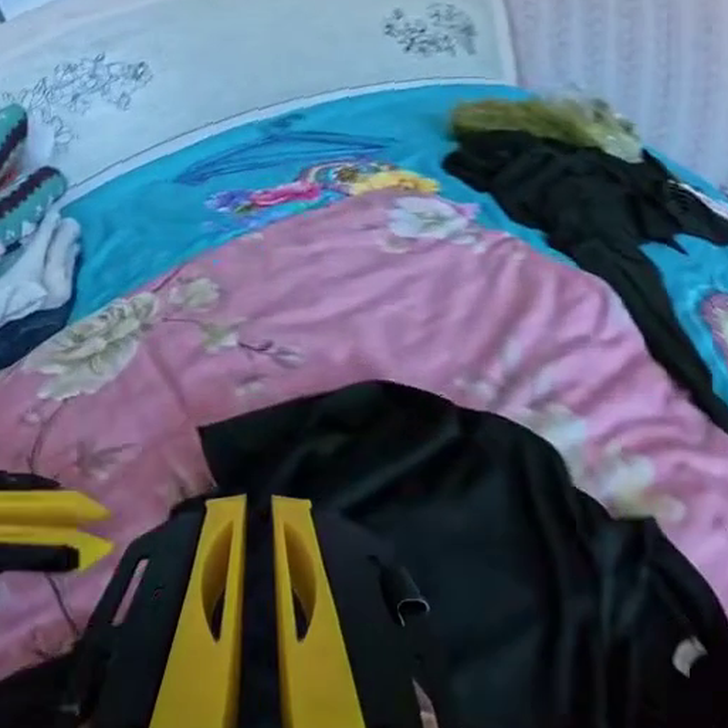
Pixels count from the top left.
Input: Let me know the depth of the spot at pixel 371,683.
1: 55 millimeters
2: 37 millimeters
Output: 1
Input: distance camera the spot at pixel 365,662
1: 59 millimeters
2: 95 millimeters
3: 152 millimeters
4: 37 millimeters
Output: 1
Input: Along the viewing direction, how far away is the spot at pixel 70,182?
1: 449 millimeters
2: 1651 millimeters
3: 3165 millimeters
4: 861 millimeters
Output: 4
